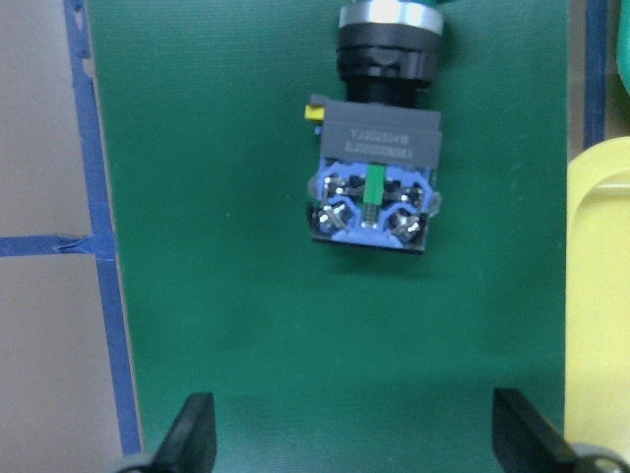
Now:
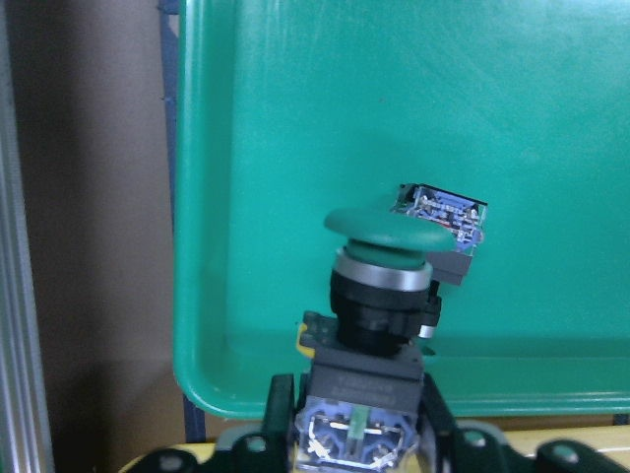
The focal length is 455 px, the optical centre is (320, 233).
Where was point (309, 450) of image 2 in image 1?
moved
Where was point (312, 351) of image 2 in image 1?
moved
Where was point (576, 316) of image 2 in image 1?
out of view
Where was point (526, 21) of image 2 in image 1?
out of view
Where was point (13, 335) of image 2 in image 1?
out of view
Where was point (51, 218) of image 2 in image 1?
out of view
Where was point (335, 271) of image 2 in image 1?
moved
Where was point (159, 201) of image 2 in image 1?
out of view
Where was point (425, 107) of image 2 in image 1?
out of view
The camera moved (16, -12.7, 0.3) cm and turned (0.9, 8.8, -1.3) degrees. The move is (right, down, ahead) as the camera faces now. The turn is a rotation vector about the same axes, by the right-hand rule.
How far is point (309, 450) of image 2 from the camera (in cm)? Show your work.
In image 1: it moved, so can't triangulate
Estimated depth ≈ 13.2 cm
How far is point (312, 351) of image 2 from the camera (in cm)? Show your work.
In image 1: it moved, so can't triangulate
Estimated depth ≈ 13.5 cm
